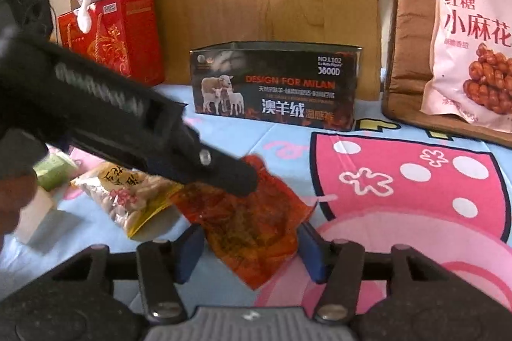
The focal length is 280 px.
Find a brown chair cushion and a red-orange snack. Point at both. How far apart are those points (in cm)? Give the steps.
Brown chair cushion: at (408, 70), depth ≈ 36.5 cm
Red-orange snack: at (251, 232), depth ≈ 14.4 cm
Difference in the image plane ≈ 30.1 cm
Depth difference = 36.5 - 14.4 = 22.1 cm
Distance = sqrt(difference in the image plane^2 + depth difference^2) = sqrt(30.1^2 + 22.1^2) = 37.3 cm
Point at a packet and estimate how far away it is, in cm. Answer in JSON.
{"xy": [131, 196], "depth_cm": 17.9}
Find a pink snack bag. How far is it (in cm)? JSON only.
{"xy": [469, 60], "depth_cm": 24.6}
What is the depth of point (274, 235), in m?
0.142
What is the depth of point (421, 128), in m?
0.279
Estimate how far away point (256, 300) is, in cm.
12.4
